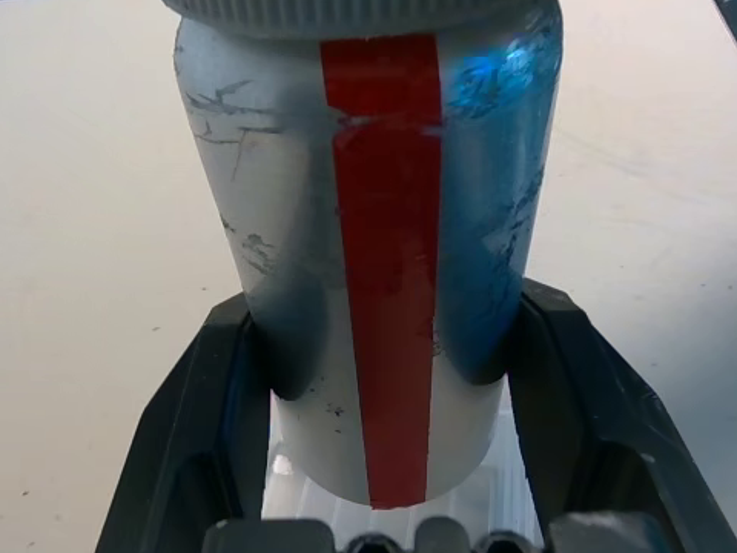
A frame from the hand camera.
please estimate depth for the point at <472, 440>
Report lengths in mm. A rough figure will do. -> 121 millimeters
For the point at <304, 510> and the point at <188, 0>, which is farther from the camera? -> the point at <304, 510>
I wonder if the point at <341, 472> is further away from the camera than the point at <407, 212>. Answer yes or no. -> yes
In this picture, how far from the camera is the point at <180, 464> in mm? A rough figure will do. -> 77 millimeters
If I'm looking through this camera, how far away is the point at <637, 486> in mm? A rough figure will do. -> 76 millimeters
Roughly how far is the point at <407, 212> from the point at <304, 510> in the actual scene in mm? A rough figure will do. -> 149 millimeters
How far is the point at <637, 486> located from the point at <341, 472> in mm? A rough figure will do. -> 61 millimeters
